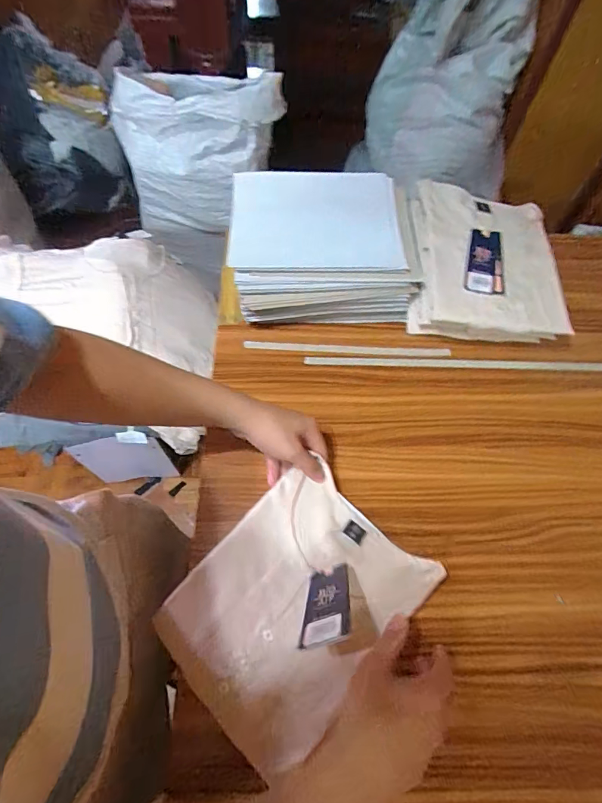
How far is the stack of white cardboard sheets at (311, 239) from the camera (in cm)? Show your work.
Opposite edges: (225, 255), (418, 255)
True size ~ 31.4 cm
Size in the image = 418 - 225 = 193 px
Focal length ~ 420 px
Depth = focal length * true size / size in the image = 420 * 31.4 / 193 = 68.3 cm
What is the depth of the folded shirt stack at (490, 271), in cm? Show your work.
Opposite edges: (406, 328), (573, 328)
True size ~ 26.4 cm
Size in the image = 573 - 406 = 167 px
Depth = focal length * true size / size in the image = 420 * 26.4 / 167 = 66.4 cm
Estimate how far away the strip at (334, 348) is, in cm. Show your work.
Opposite edges: (243, 345), (450, 354)
True size ~ 32.4 cm
Size in the image = sqrt((450 - 243)**2 + (354 - 345)**2) = 207 px
Depth = focal length * true size / size in the image = 420 * 32.4 / 207 = 65.7 cm
